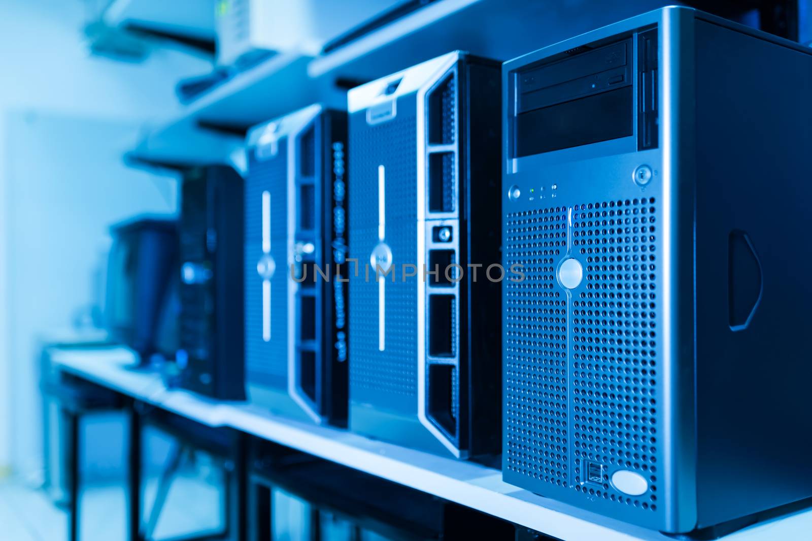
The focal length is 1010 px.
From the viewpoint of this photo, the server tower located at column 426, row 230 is 1.110 metres away.
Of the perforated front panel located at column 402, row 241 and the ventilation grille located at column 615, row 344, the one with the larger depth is the perforated front panel.
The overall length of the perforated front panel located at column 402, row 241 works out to 0.356 metres.
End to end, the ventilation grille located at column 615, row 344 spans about 0.261 metres.
